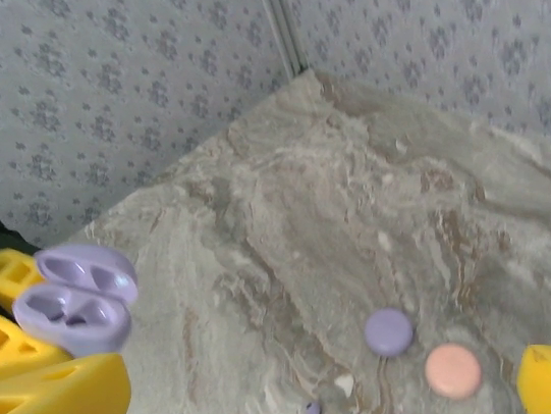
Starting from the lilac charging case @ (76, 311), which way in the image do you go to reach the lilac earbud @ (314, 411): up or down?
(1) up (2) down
2
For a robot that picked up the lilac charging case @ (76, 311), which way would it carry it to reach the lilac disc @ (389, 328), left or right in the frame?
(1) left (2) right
2
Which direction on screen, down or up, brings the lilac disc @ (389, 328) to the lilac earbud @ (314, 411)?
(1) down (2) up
1
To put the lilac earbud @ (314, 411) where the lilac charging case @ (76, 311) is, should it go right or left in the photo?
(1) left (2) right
1
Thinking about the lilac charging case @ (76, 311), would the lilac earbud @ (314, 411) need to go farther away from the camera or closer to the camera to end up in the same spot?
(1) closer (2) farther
1
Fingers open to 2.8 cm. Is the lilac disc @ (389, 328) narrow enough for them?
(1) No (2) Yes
1
